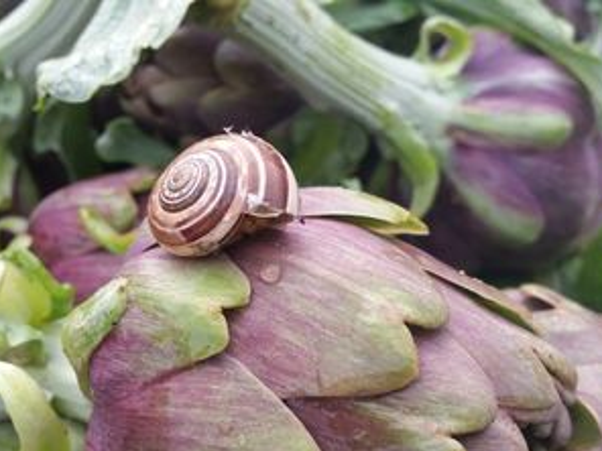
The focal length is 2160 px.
- does the camera sit more than 33 in from the brown and white striped shell @ (220, 194)
Answer yes or no.
- No.
- What distance is the spot at pixel (316, 364) from the camera at? Use a full sentence.
- Measured from the camera, the spot at pixel (316, 364) is 14 in away.
- Can you see whether the artichoke @ (316, 391) or the spot at pixel (511, 238) is farther from the camera? Use a full sentence.
- Between the artichoke @ (316, 391) and the spot at pixel (511, 238), the greater distance from the camera belongs to the spot at pixel (511, 238).
- Can you tell how far the spot at pixel (145, 342) is from the camera? Use a full sentence.
- From the lens, the spot at pixel (145, 342) is about 14 in away.
- Work out how far the spot at pixel (411, 350) is from the camera's viewpoint. Use a full sentence.
- In camera coordinates, the spot at pixel (411, 350) has a depth of 14 in.
- Estimate the true distance between the spot at pixel (511, 238) and the artichoke @ (316, 391). Use a full sentence.
- The distance of the spot at pixel (511, 238) from the artichoke @ (316, 391) is about 6 in.
